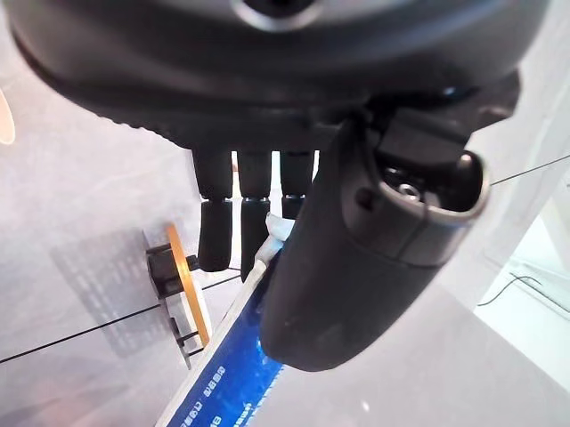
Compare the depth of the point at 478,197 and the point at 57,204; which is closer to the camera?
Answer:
point at 478,197
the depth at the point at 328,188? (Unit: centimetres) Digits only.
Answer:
5.9
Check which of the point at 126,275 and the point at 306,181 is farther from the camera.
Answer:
point at 126,275
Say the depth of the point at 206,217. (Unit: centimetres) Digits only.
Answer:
15.1
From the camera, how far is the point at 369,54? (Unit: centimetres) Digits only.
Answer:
4.1
